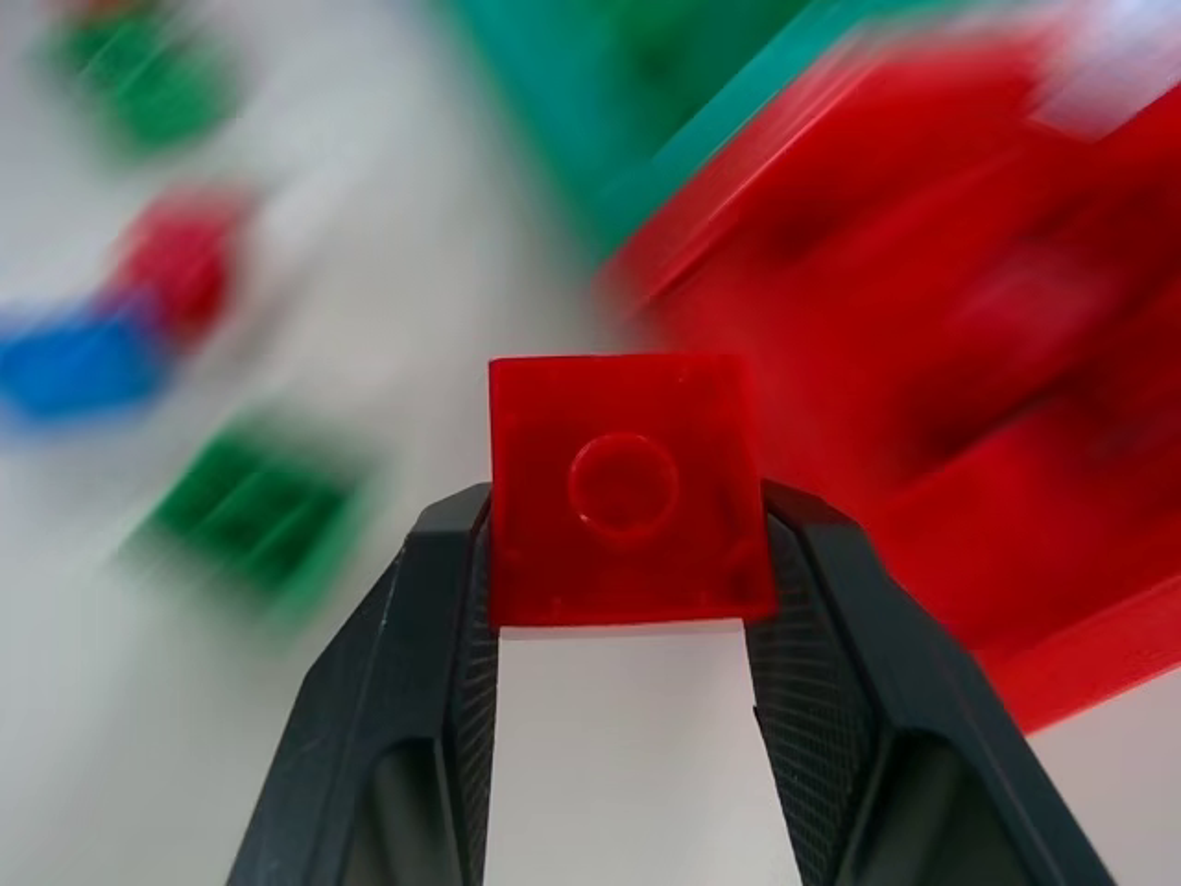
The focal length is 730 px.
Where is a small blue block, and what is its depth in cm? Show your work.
Pixel: (80, 364)
Endpoints: (71, 314), (91, 415)
Span in pixels = sqrt((91 - 71)**2 + (415 - 314)**2) = 103 px
True span ~ 2.5 cm
Distance from the camera = focal length * true span / span in pixels = 730 * 2.5 / 103 = 17.7 cm
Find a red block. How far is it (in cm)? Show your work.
Pixel: (630, 521)
Endpoints: (631, 356), (633, 622)
Span in pixels = sqrt((633 - 631)**2 + (622 - 356)**2) = 266 px
True span ~ 3.1 cm
Distance from the camera = focal length * true span / span in pixels = 730 * 3.1 / 266 = 8.5 cm
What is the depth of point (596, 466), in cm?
8.5
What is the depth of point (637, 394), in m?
0.087
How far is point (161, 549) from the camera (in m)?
0.147
